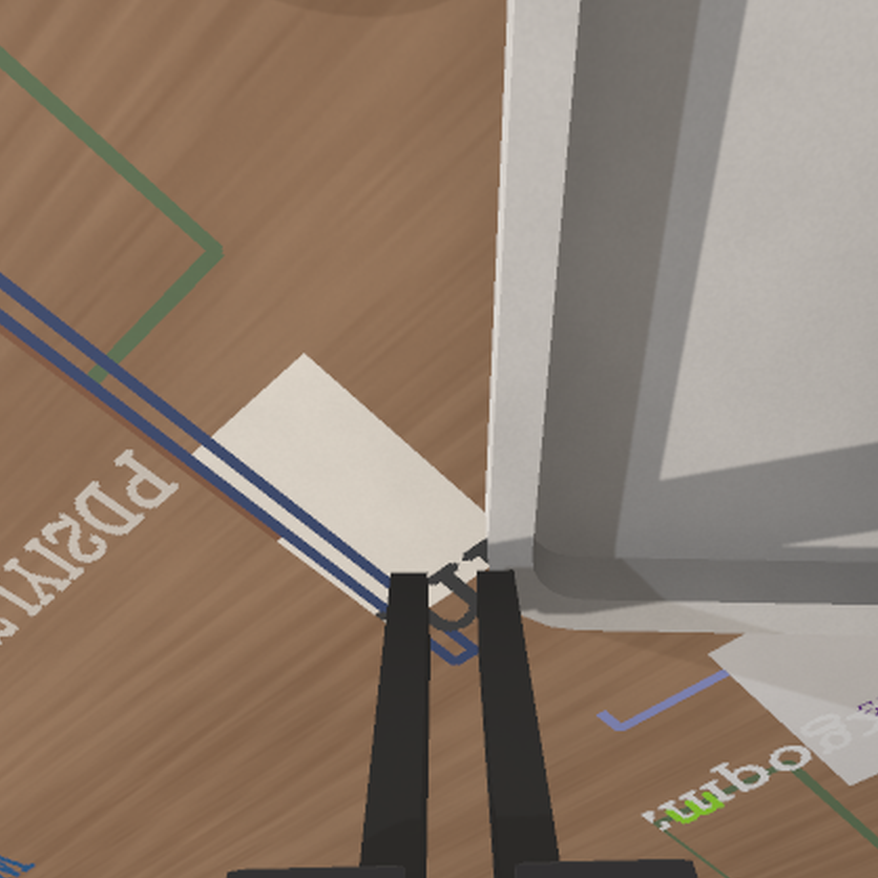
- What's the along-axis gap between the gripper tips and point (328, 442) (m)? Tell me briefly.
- 0.014 metres more.
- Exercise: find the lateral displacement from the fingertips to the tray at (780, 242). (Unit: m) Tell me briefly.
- Best guess: 0.047 metres to the right.
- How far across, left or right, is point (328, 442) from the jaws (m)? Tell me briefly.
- I'd say 0.021 metres to the left.
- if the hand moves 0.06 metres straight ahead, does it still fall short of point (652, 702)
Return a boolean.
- false
